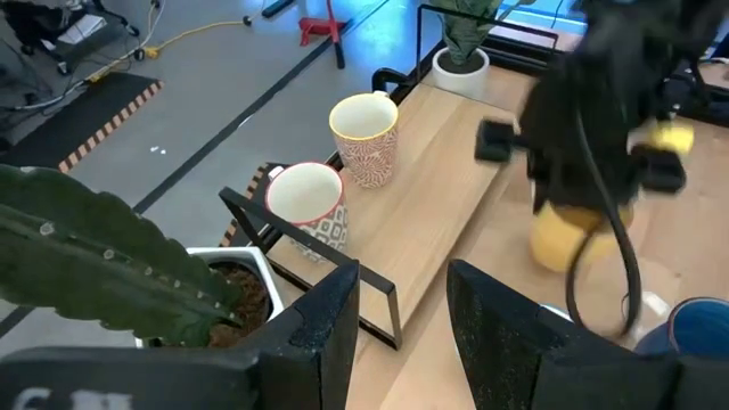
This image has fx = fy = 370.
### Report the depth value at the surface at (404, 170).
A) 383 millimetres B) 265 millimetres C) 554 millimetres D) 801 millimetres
C) 554 millimetres

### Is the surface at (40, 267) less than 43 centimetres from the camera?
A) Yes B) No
A) Yes

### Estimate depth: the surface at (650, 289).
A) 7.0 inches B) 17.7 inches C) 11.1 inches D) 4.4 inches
B) 17.7 inches

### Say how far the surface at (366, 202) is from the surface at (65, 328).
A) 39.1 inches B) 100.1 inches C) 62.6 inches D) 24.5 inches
C) 62.6 inches

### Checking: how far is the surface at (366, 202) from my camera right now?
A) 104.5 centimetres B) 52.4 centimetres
B) 52.4 centimetres

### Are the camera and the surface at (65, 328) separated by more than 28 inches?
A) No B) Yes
B) Yes

